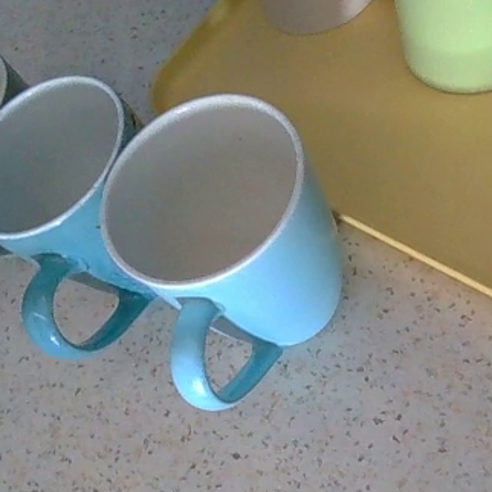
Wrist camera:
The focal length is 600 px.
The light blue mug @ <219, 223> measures 7.4cm across.
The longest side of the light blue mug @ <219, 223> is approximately 11.3cm.
